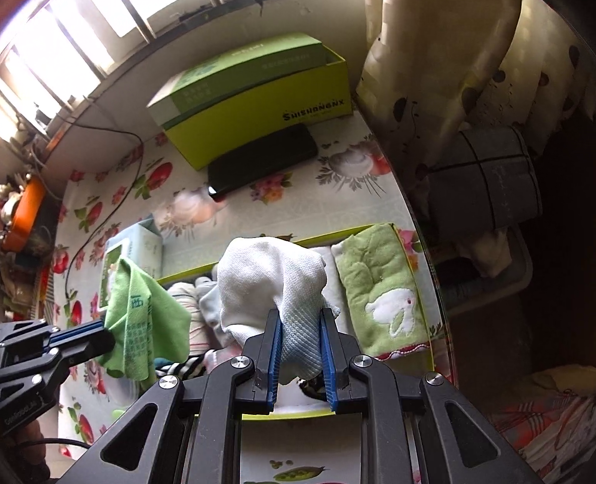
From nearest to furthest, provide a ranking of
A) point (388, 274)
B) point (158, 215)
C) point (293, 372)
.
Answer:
1. point (293, 372)
2. point (388, 274)
3. point (158, 215)

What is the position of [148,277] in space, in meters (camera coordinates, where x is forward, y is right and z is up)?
(0.141, -0.105, -0.024)

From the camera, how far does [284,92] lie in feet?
0.911

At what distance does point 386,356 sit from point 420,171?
0.320 m

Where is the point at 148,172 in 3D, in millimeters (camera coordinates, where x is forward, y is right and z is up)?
(411, -315, 151)

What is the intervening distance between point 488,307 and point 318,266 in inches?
24.66

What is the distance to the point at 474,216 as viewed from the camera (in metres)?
0.397

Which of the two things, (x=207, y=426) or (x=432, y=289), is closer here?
(x=207, y=426)

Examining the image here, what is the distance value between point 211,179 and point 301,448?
361 mm

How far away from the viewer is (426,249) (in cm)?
21.7

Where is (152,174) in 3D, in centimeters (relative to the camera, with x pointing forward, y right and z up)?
(40.3, -29.6, 14.3)

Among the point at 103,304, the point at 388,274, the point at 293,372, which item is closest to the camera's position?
the point at 293,372

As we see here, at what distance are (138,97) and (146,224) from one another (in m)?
0.320

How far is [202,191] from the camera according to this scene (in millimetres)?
332

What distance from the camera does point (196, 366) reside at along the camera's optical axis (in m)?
0.186

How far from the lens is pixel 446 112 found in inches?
10.23

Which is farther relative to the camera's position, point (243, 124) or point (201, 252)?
point (243, 124)

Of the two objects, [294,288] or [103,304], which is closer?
[294,288]

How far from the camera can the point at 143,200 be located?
1.225ft

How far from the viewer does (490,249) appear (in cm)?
40.1

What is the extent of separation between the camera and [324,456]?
0.157 meters

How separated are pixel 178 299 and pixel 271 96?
10.95 inches

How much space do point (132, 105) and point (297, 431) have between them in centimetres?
63.0
